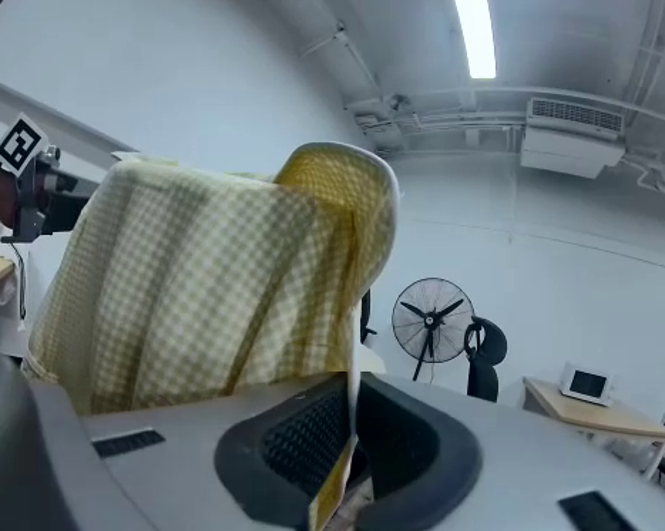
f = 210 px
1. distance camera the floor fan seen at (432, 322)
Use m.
About 1.774 m
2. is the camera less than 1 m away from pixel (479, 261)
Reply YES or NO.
NO
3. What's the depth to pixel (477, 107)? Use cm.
About 162.0 cm
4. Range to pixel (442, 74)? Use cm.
About 149.9 cm
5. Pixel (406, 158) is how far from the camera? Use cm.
About 263.8 cm
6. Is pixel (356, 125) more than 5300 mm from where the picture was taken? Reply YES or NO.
NO
